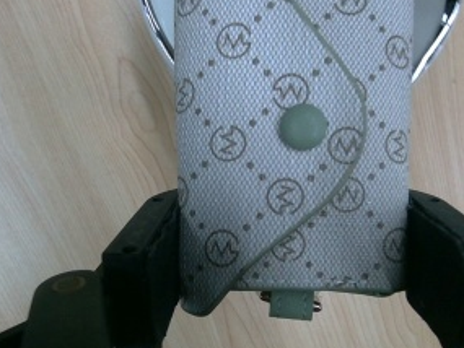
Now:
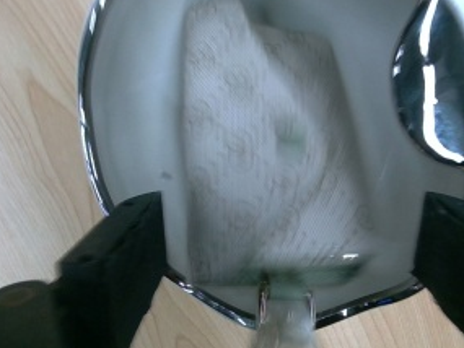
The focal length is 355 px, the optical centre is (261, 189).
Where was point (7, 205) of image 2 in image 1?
[45, 66]
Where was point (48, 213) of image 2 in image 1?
[80, 78]
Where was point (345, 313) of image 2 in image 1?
moved
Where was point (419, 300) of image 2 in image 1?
hidden
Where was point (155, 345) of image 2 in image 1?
hidden
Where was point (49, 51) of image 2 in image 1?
out of view
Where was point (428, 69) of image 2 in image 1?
out of view
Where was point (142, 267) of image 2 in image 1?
on the gripper
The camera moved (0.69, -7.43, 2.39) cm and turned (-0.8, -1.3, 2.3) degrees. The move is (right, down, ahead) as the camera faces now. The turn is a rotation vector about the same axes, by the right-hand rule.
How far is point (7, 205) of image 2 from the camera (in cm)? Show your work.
Match in image 1: (45, 66)
Lens distortion: small
With the camera's turn undone = (45, 66) rotated by (0.8, 1.3, -2.3) degrees = (50, 71)
Parallax in y = 71 - 205 = -134 px
Pixels from centre = 71 - 189 = -118 px
Depth = (focal length × move down - pixels from centre × move ahead) / parallax = (355 × (-7.43) - (-118) × 2.39) / (-134) = (-2637.65 - (-282.02)) / (-134) = -2355.63 / (-134) = 17.6 cm
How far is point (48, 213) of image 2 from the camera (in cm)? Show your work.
Match in image 1: (80, 78)
Lens distortion: small
With the camera's turn undone = (80, 78) rotated by (0.8, 1.3, -2.3) degrees = (85, 81)
Parallax in y = 81 - 213 = -132 px
Pixels from centre = 81 - 189 = -108 px
Depth = (focal length × move down - pixels from centre × move ahead) / parallax = (355 × (-7.43) - (-108) × 2.39) / (-132) = (-2637.65 - (-258.12)) / (-132) = -2379.53 / (-132) = 18.0 cm
